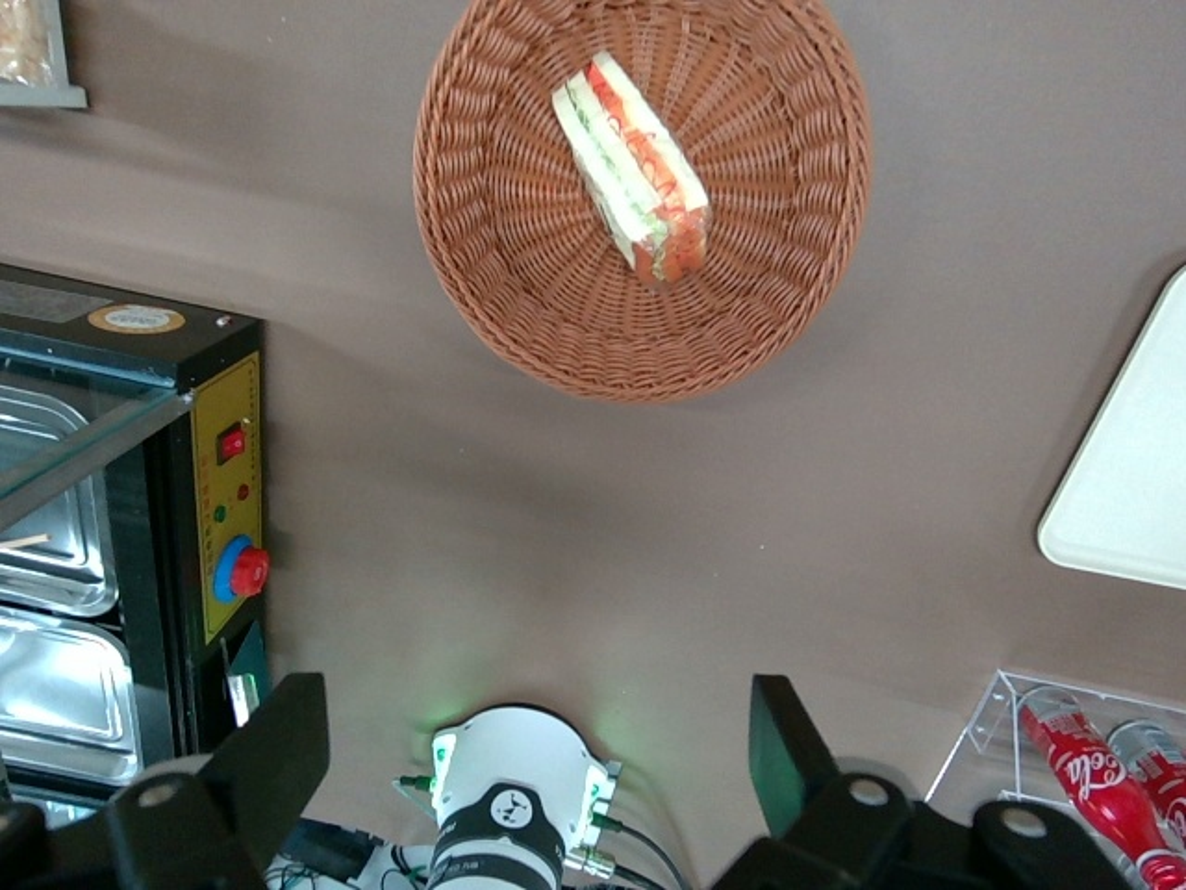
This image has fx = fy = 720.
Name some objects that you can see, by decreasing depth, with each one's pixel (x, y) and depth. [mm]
1. clear plastic bin: [992, 757], 716 mm
2. silver metal tray: [67, 707], 665 mm
3. red soda bottle: [1086, 768], 592 mm
4. white tray: [1120, 508], 587 mm
5. silver metal tray: [69, 573], 582 mm
6. brown wicker basket: [766, 99], 474 mm
7. wrapped sandwich: [651, 201], 402 mm

